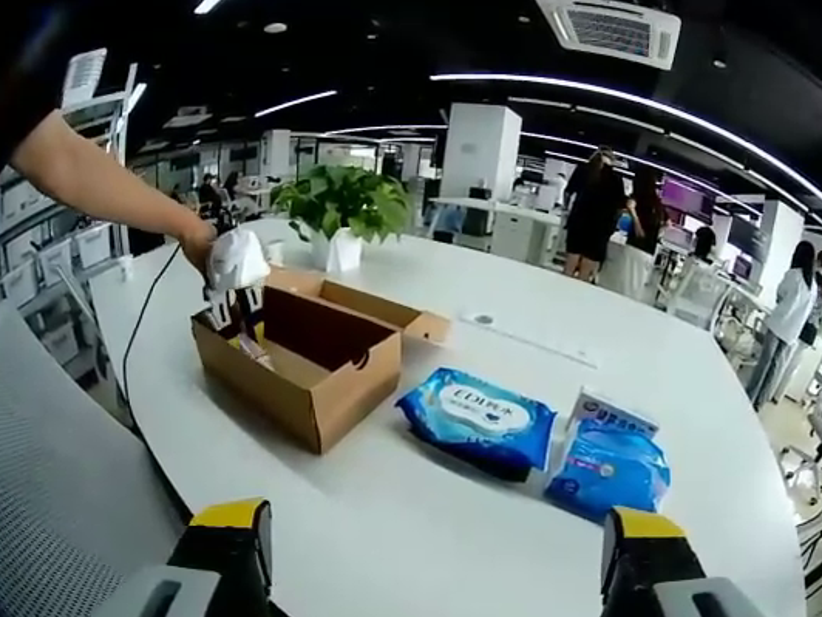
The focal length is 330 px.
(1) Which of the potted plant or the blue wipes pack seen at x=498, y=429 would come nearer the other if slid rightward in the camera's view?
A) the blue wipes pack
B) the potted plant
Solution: B
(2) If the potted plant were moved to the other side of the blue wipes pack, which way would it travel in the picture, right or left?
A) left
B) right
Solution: B
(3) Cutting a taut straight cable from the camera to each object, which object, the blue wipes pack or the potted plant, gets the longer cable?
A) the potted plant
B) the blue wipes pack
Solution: A
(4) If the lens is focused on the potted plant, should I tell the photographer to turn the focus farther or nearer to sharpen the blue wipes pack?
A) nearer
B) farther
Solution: A
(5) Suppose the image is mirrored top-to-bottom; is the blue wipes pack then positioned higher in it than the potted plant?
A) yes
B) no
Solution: A
